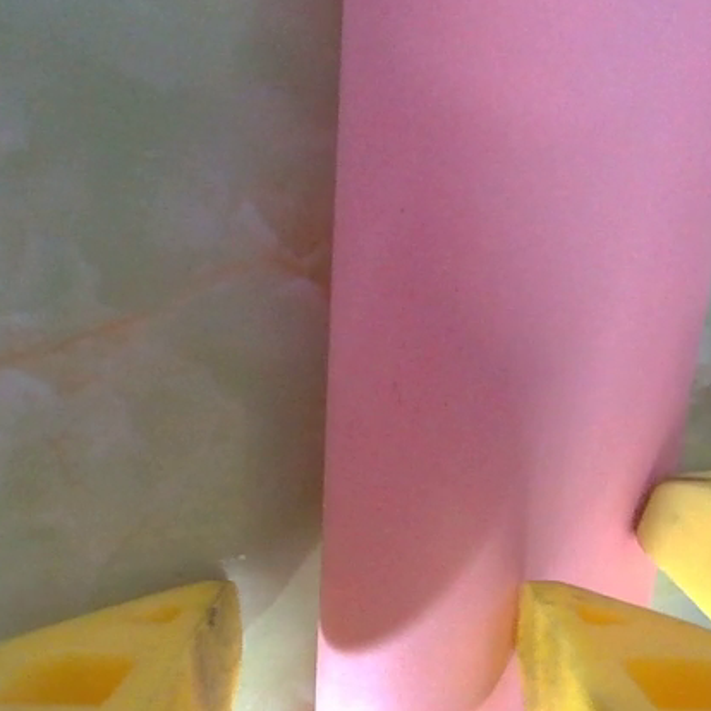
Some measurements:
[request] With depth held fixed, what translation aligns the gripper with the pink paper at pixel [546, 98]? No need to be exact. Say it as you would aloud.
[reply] right: one inch, then up: two inches
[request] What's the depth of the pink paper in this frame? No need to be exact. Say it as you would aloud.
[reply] four inches
